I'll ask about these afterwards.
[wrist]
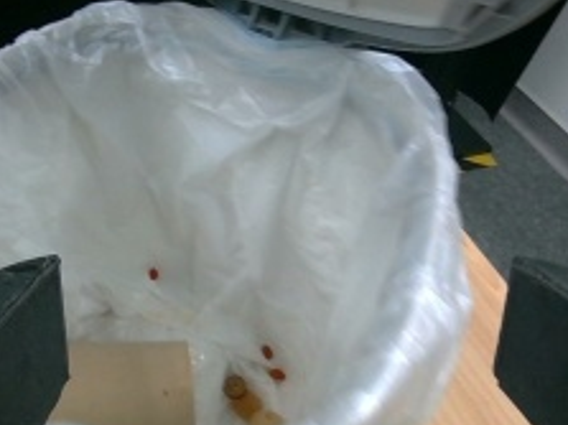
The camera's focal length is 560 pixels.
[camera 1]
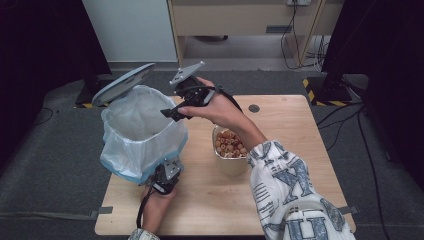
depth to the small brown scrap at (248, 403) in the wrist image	36 centimetres.
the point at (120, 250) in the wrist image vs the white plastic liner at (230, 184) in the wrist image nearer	The white plastic liner at (230, 184) in the wrist image.
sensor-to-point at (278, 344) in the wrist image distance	36 centimetres.
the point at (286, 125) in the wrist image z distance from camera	27 centimetres.
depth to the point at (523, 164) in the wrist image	161 centimetres.
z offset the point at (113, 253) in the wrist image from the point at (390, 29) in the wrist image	11 centimetres.
